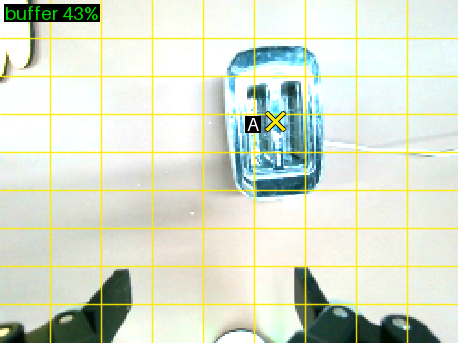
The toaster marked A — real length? approximately 24.6 cm
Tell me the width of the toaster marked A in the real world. approximately 15.5 cm
